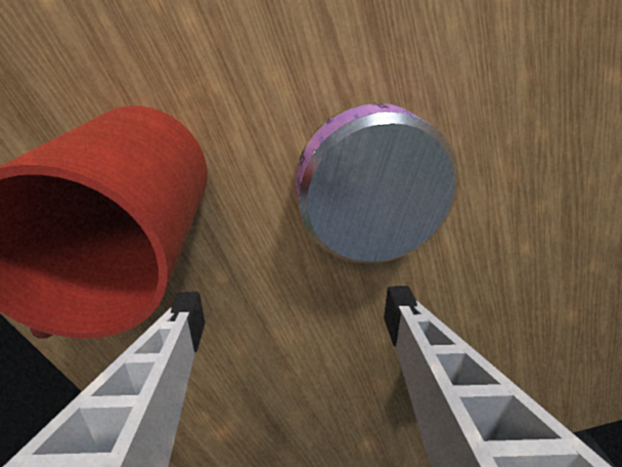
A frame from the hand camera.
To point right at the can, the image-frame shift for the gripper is up.
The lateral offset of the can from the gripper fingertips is 0.04 m to the right.
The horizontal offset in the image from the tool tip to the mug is 0.11 m to the left.
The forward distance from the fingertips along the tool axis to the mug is 0.05 m.
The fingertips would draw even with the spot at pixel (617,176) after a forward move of 0.11 m.
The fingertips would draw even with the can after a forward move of 0.06 m.
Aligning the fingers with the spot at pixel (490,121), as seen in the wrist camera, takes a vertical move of 0.05 m up.
